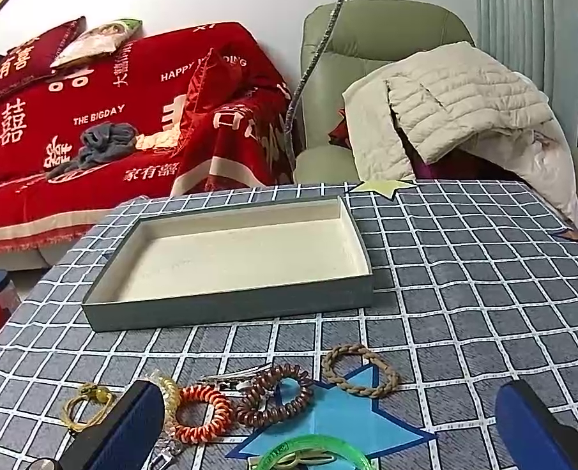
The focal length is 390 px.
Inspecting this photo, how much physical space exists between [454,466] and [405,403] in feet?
0.21

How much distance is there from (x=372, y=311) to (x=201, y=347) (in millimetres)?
161

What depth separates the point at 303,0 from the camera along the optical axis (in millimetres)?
1731

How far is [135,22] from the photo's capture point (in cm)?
180.2

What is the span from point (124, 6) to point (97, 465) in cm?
236.0

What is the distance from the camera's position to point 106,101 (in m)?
1.73

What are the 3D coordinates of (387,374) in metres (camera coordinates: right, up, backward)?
(0.074, -0.105, -0.277)

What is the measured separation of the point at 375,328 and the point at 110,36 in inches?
78.24

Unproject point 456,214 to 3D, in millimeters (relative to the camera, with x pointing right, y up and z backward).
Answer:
(241, 33, -532)

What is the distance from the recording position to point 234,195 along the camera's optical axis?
2.200 ft

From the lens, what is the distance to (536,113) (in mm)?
801

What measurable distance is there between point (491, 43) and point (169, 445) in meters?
2.00

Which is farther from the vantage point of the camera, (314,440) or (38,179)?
(38,179)

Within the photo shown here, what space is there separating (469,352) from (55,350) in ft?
1.31

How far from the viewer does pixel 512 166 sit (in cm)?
80.7

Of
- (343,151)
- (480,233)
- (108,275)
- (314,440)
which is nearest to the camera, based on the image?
(314,440)

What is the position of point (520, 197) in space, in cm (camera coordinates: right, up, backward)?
(38.5, 7.2, -57.8)

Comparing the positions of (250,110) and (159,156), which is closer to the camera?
(250,110)

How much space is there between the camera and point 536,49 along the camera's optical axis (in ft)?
3.81

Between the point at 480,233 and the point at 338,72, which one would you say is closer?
the point at 480,233

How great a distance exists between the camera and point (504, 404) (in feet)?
0.28

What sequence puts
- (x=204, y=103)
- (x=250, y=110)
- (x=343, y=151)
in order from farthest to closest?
1. (x=204, y=103)
2. (x=250, y=110)
3. (x=343, y=151)

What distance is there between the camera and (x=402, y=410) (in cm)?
25.1
